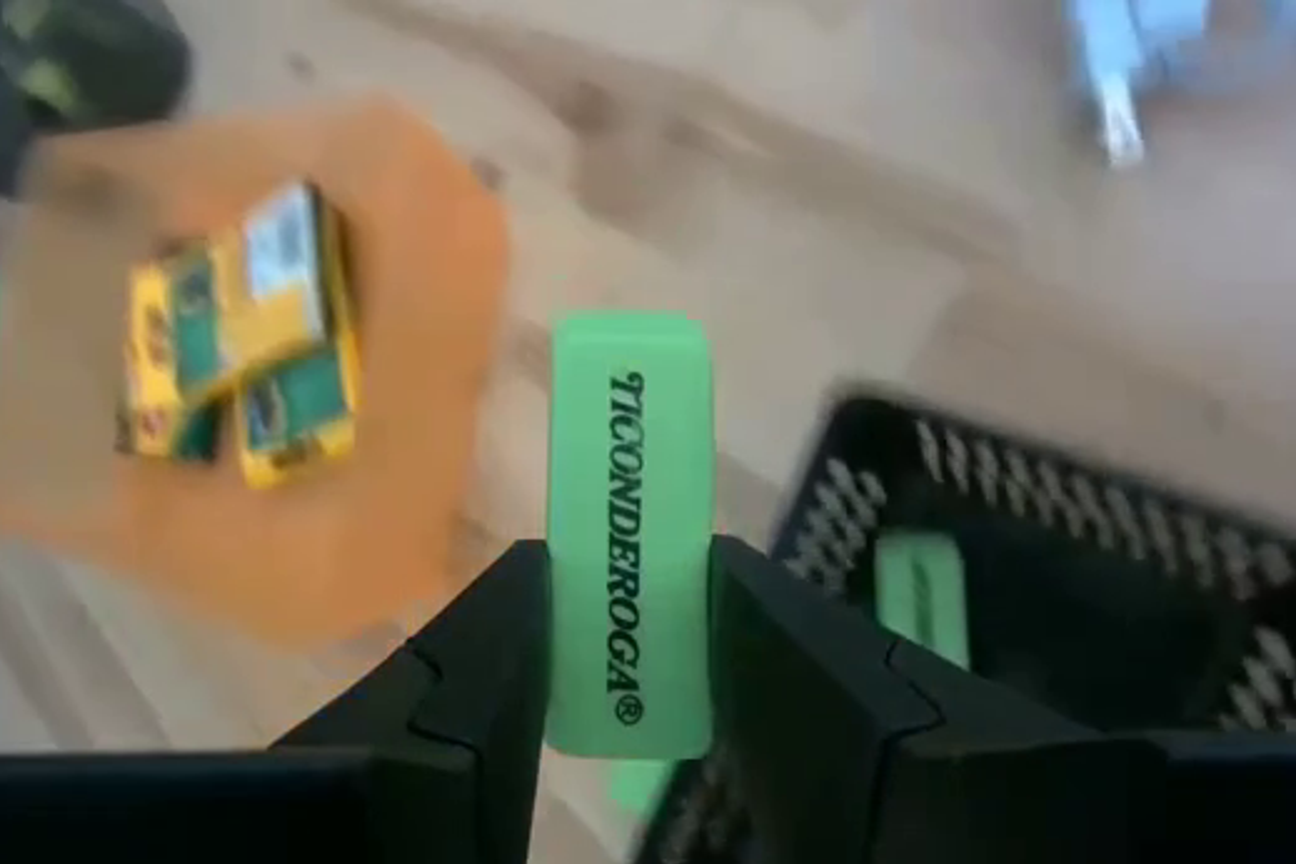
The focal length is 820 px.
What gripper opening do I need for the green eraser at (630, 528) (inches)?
Around 0.8 inches.
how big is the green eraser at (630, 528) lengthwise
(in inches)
Around 2.2 inches.
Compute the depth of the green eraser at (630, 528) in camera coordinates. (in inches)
Around 4.0 inches.
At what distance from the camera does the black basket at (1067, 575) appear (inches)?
Around 8.2 inches.
